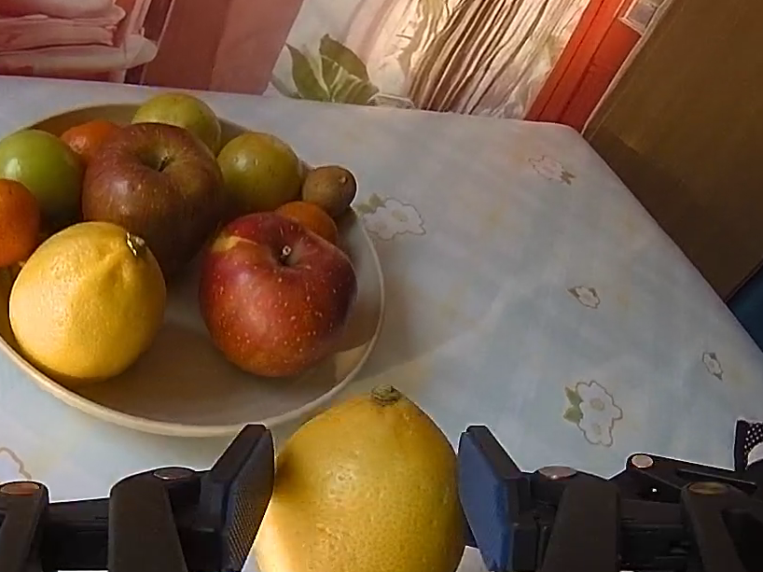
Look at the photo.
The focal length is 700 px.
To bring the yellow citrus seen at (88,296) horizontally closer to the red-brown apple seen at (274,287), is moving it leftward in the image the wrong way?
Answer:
yes
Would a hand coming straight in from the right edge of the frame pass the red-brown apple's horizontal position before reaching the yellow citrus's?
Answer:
yes
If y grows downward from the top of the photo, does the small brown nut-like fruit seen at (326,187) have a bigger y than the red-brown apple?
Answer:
no
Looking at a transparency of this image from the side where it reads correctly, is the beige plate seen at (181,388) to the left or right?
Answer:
left
